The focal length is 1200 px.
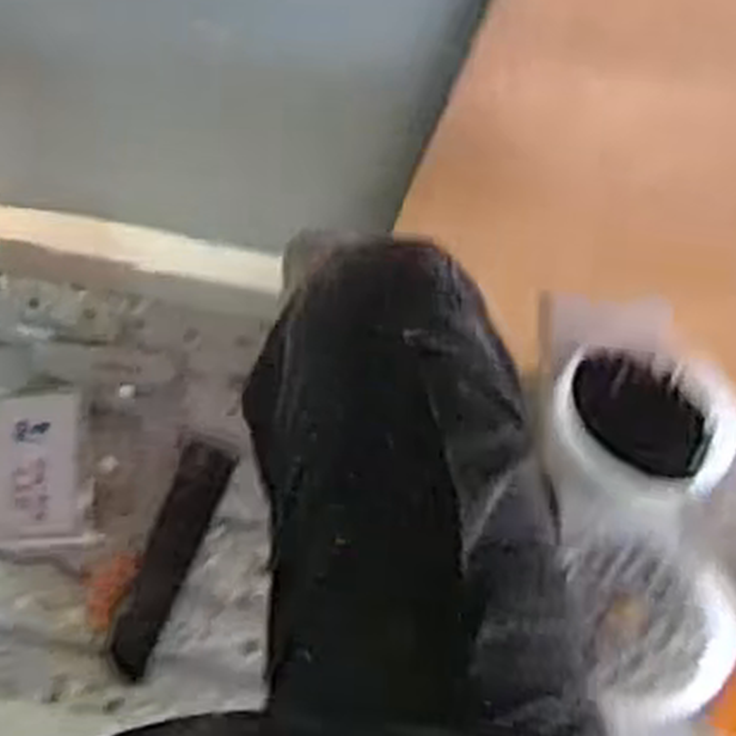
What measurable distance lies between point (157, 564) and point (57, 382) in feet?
0.645

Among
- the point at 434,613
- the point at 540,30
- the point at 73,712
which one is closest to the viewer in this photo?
the point at 434,613

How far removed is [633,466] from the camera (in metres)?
1.148

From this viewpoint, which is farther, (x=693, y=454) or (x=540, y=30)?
(x=693, y=454)

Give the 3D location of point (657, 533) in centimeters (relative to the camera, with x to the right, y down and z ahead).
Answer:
(25.3, 14.2, 113.0)

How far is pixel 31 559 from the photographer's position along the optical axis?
1097 millimetres

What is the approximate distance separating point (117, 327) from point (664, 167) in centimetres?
56.5

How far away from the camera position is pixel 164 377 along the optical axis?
3.872 feet

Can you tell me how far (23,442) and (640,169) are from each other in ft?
2.150

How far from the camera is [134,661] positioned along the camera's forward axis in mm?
1114

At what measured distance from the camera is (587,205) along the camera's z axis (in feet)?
4.259

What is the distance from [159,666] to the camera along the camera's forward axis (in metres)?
1.115

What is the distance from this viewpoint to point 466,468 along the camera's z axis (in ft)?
2.086

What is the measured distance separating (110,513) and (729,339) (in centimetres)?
70.1

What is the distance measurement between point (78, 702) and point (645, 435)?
574mm

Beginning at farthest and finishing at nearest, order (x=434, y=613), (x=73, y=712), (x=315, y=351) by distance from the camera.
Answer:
(x=73, y=712) > (x=315, y=351) > (x=434, y=613)

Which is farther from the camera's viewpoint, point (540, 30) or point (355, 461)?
point (540, 30)

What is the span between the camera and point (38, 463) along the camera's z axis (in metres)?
1.085

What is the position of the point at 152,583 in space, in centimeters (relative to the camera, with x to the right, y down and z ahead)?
(-19.9, 19.5, 112.5)

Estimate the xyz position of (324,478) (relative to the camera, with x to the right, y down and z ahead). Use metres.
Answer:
(-0.025, 0.060, 0.678)

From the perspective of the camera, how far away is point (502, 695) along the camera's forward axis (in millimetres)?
611

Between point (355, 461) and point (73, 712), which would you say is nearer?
point (355, 461)

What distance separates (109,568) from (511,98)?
0.574 m
